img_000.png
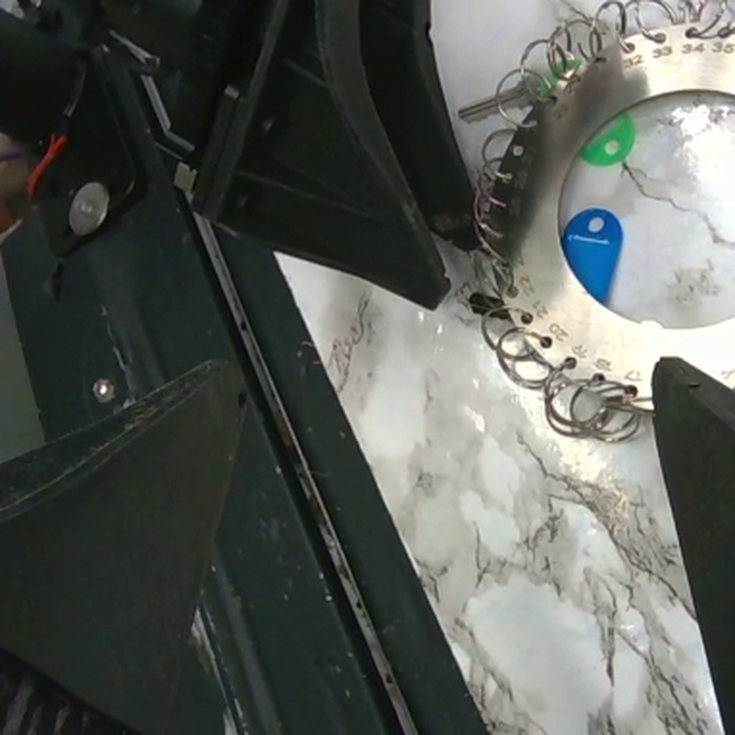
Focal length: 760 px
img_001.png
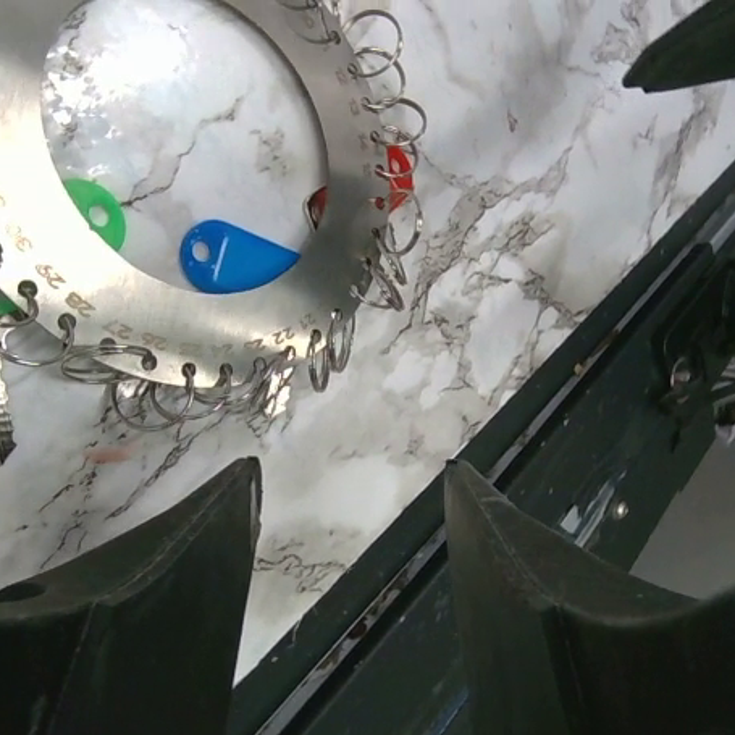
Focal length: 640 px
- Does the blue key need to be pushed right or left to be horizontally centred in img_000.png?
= left
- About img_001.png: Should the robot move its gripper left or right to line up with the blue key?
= left
